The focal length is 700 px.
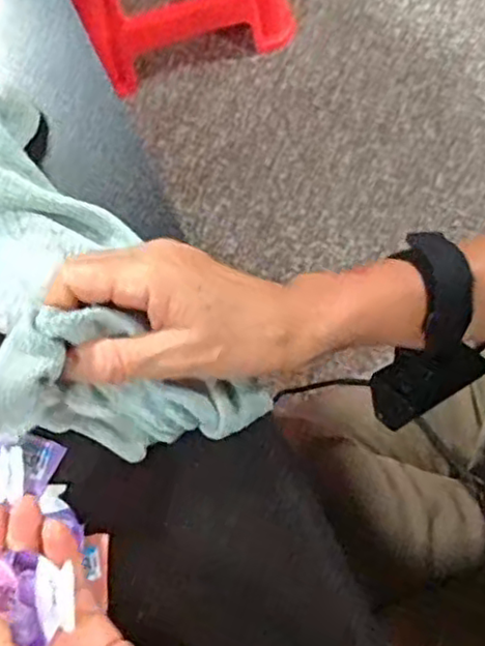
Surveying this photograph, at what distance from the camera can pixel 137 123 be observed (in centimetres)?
126.4

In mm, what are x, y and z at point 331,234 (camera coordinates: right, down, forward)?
(152, -151, 1190)

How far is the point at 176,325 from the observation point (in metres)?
0.331

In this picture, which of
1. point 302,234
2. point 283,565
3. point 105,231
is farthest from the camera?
point 302,234

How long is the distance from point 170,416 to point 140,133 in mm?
1001

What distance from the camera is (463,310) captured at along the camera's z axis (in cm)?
37.1

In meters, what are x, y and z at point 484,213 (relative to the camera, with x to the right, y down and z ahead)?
(0.412, -0.186, 1.175)

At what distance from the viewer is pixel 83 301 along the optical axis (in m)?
0.341

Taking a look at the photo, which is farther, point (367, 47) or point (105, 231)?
point (367, 47)

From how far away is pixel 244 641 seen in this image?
0.355 m

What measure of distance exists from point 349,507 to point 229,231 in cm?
78.0

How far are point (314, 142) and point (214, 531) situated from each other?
0.976m

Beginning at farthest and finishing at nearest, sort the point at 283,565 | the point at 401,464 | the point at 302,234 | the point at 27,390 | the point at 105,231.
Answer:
the point at 302,234 → the point at 401,464 → the point at 105,231 → the point at 283,565 → the point at 27,390

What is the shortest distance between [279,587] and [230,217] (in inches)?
36.02

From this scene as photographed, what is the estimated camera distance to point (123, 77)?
4.097 feet

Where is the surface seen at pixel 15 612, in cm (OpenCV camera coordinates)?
(-9.7, 12.4, 30.6)

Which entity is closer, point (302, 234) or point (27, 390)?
point (27, 390)

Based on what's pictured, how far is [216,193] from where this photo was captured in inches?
48.21

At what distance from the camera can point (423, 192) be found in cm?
119.9

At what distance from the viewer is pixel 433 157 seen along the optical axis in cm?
121.4

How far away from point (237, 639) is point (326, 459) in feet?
0.599

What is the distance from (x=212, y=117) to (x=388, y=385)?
96.6 centimetres
